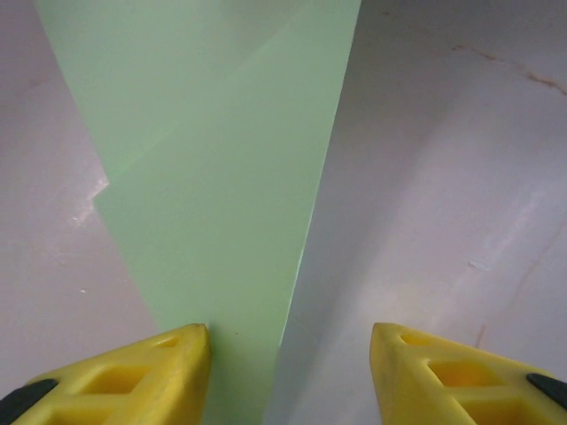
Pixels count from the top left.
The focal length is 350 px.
Q1. Along the viewing direction, how far away is the green paper seen at <136, 59>?
A: 0.071m B: 0.120m C: 0.203m D: 0.345m
A1. B

Q2. wrist cam: the green paper seen at <136, 59> above or below the jaws' center line, how far
A: down 0.068m B: up 0.068m
A2. B

Q3. Should the hand be moved left or right to match up with the green paper seen at <136, 59>?
A: right B: left
A3. B

